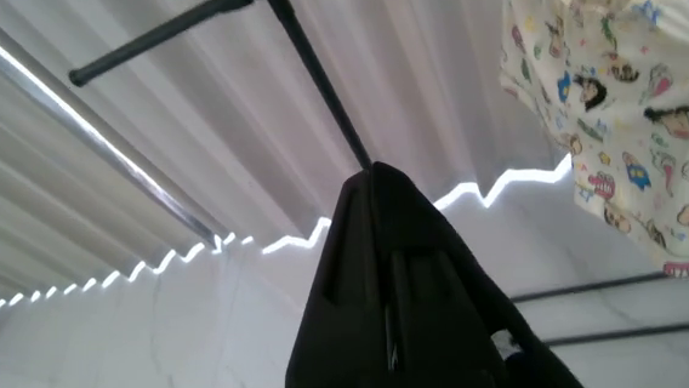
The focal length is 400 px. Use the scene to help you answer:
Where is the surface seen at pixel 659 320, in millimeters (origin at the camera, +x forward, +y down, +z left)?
(1043, 334, -828)

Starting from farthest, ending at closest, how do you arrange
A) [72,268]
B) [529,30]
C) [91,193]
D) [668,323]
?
1. [72,268]
2. [91,193]
3. [668,323]
4. [529,30]

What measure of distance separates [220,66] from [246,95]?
117 millimetres

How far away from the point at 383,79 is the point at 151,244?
4.736ft

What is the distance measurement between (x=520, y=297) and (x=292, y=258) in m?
0.886

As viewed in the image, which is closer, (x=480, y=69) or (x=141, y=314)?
(x=480, y=69)

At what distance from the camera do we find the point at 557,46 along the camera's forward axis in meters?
0.559

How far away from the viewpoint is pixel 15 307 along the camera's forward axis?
2358 millimetres

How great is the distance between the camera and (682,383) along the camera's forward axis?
0.951 meters

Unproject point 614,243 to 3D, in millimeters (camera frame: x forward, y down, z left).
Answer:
(1194, 148, -814)

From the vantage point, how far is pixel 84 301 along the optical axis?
6.922 feet

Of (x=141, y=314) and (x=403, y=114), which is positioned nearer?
(x=403, y=114)

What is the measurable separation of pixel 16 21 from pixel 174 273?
1.230 meters

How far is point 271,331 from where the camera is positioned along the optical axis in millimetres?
1518

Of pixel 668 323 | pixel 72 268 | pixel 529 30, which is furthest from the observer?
pixel 72 268

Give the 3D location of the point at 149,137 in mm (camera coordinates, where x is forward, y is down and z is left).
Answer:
(1353, -196, 677)

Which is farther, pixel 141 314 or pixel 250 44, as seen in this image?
pixel 141 314

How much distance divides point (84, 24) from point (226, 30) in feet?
1.317

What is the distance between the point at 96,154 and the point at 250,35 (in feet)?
2.718

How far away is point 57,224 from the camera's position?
71.60 inches

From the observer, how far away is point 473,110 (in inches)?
48.37

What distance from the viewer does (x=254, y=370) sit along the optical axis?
1.457 meters

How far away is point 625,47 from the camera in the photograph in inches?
18.22
